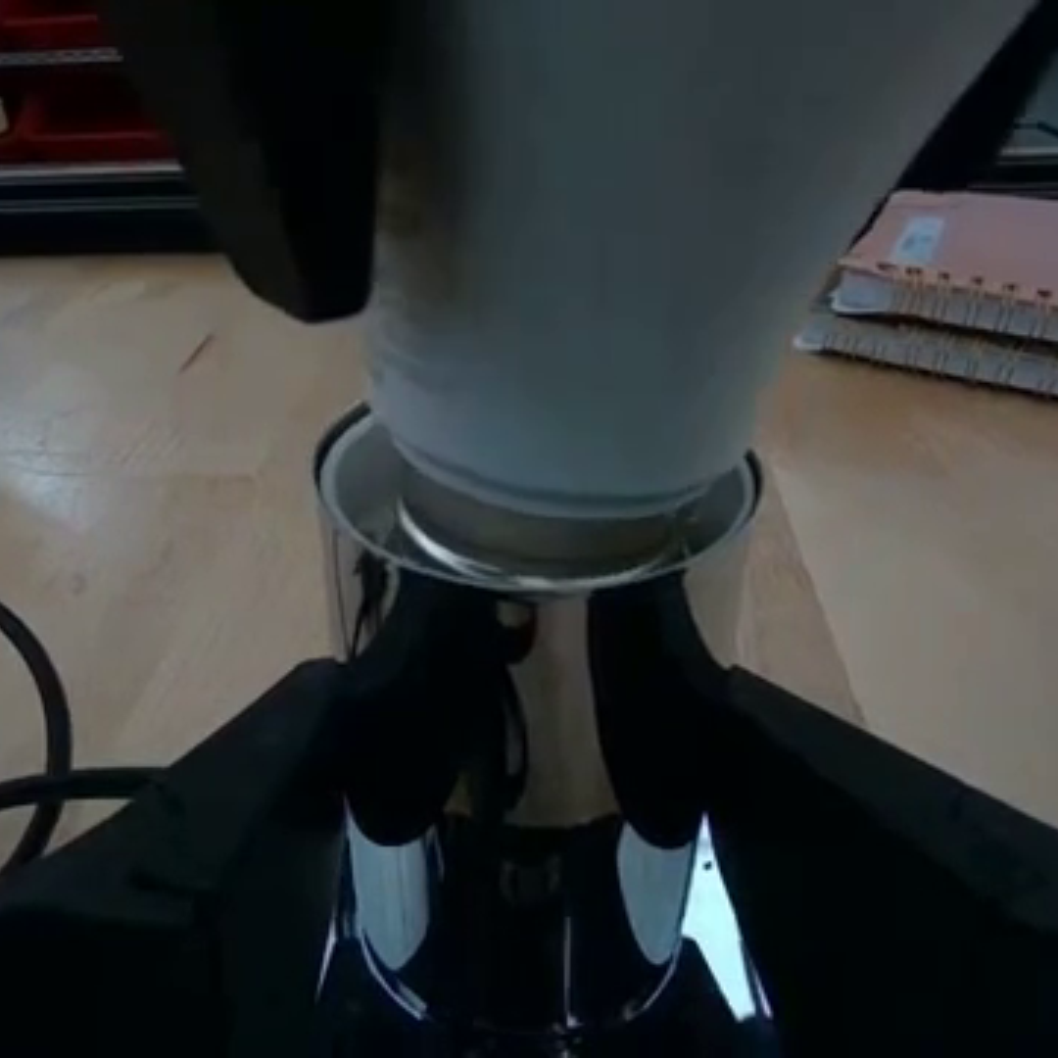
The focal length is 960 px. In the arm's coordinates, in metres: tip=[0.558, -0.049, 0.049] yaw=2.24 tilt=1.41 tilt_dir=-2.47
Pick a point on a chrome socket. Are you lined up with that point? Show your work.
Chrome socket: pixel (533, 771)
Spot straight below the gripper: (513, 944)
Error right in the image ≈ -0.001 m
Error up in the image ≈ -0.020 m (measured in the arm's xy plane; from this camera angle, the point appears above the landing spot)
Image right, in the arm's axes = (cos(yaw), sin(yaw)) = (cos(2.24), sin(2.24)) = (-0.620, 0.784)
Image up, in the arm's axes = (-sin(yaw), cos(yaw)) = (-0.784, -0.620)
Move = error right × image right + error up × image up = -0.001 × (-0.620, 0.784) + (-0.020) × (-0.784, -0.620) = (0.016, 0.012) m
New position = tip + move = (0.558, -0.049) + (0.016, 0.012) = (0.574, -0.037) m
Distance to move = √(0.016² + 0.012²) = 0.02000 m
Lined up (within 0.02 m)? 0.02000 ≥ 0.02, so no
